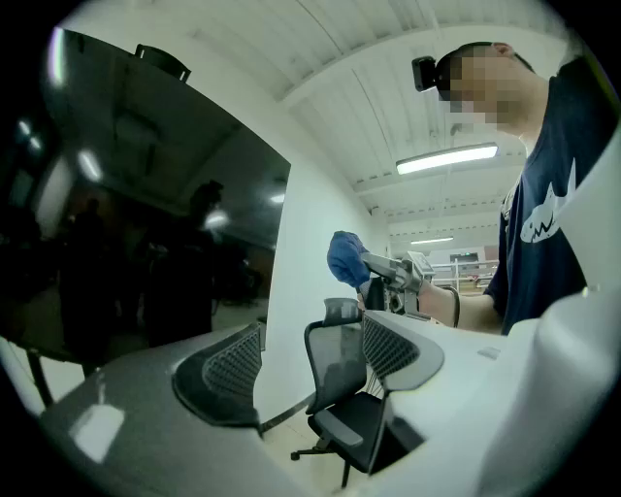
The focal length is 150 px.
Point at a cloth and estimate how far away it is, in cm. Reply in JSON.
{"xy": [346, 257], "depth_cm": 26.6}
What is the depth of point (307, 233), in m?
1.27
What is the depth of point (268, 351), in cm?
82.6
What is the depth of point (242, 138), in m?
0.38
